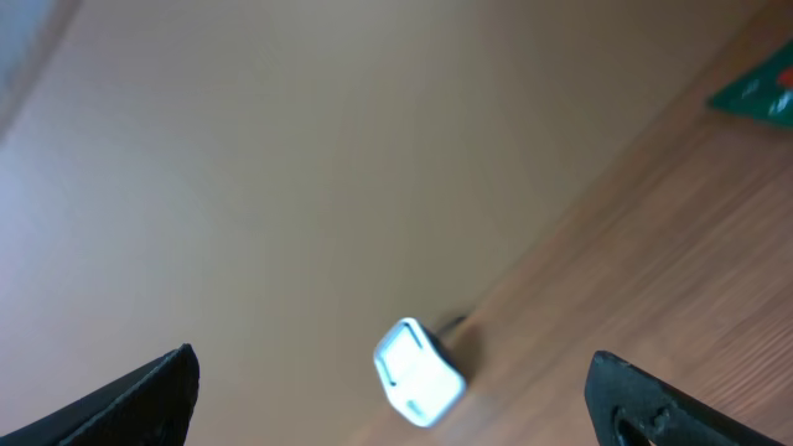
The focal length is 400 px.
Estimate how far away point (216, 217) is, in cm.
62.9
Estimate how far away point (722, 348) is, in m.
0.28
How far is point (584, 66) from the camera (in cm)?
56.1
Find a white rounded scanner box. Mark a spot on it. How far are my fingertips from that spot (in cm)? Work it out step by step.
Where the fingertips would meet: at (391, 369), depth: about 9.5 cm
White rounded scanner box: at (423, 379), depth: about 51.3 cm
Ahead = object depth - fingertip depth = 51.3 - 9.5 = 41.8 cm
Right of the fingertips: about 3.9 cm
Down from the fingertips: about 16.7 cm
Total distance = sqrt(ahead^2 + right^2 + down^2) = sqrt(41.8^2 + 3.9^2 + 16.7^2) = 45.2 cm
